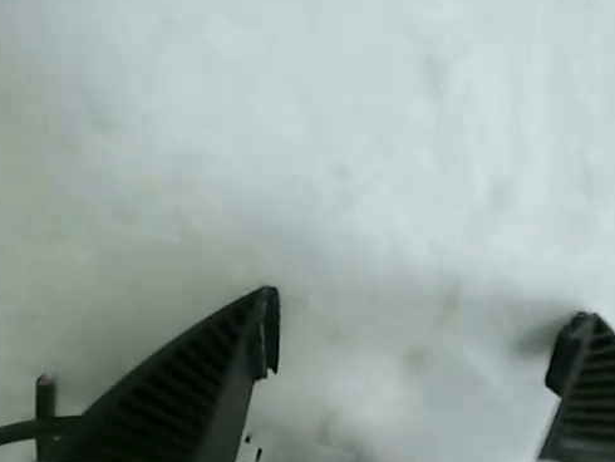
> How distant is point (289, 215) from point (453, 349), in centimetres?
around 4.7cm
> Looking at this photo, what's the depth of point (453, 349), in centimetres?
around 12.5cm
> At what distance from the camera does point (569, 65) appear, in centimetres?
around 10.7cm
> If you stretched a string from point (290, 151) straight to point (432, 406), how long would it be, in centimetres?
around 6.6cm
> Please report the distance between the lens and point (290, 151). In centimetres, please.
around 11.4cm
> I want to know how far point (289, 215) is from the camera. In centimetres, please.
around 11.7cm
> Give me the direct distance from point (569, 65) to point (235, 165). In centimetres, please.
around 6.8cm
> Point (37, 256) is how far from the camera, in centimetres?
around 12.4cm
